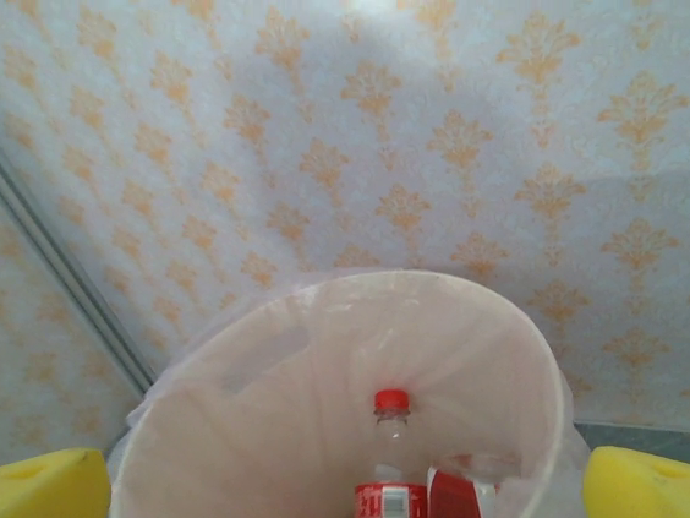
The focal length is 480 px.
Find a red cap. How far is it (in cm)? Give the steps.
Location: (385, 398)
Endpoints: (374, 399), (408, 399)
Span in the image = 408 − 374 = 34 px
Actual span ≈ 2.9 cm
Depth = focal length × actual span / span in the image = 480 × 2.9 / 34 = 40.9 cm
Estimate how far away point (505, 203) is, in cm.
45.5
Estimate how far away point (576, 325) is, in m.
0.503
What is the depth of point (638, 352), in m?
0.494
